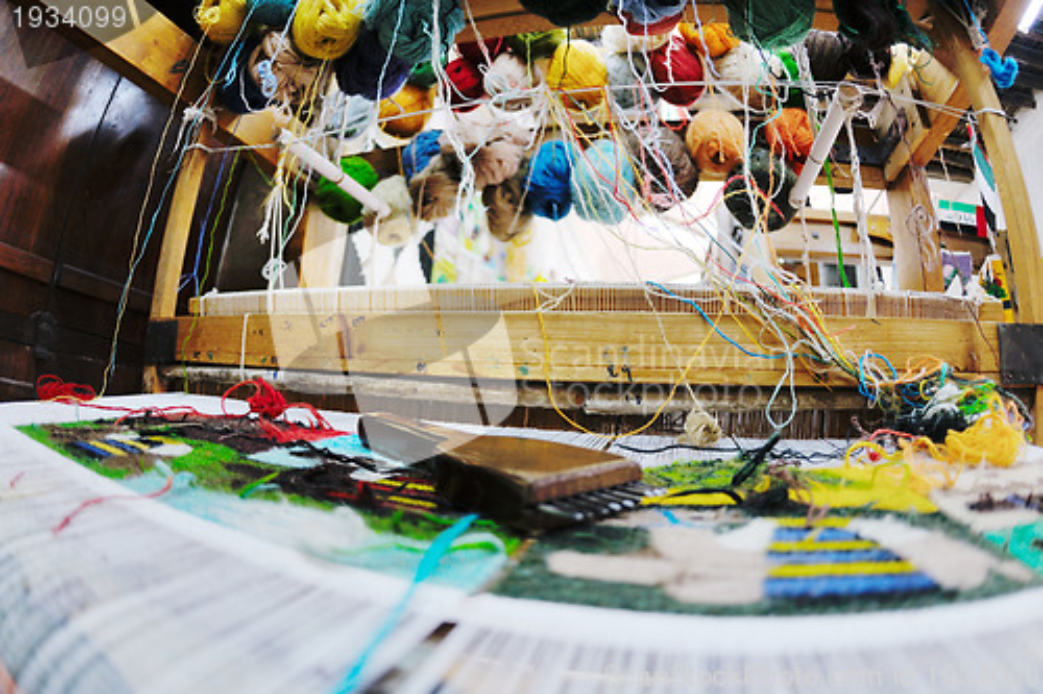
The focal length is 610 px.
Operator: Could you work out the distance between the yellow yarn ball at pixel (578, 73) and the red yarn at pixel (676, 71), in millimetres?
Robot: 116 millimetres.
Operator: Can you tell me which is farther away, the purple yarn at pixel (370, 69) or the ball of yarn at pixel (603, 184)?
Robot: The ball of yarn.
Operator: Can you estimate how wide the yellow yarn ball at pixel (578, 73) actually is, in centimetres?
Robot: 7.1 centimetres.
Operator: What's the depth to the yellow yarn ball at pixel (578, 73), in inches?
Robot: 28.9 inches.
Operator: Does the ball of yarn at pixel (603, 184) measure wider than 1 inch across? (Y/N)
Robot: Y.
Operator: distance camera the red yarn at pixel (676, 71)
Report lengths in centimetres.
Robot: 72.0 centimetres.
